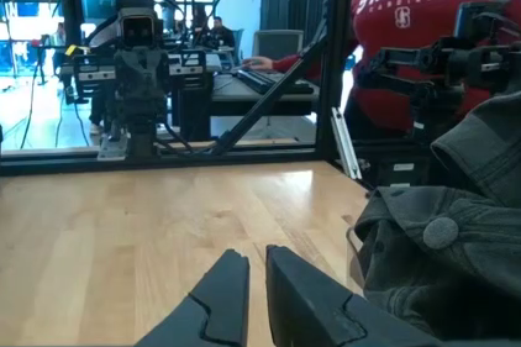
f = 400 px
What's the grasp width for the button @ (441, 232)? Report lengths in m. 0.018 metres
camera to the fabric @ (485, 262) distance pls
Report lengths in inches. 6.8 inches
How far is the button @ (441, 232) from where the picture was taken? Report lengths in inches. 7.7 inches
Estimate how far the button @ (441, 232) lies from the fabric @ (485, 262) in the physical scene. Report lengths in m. 0.026 metres
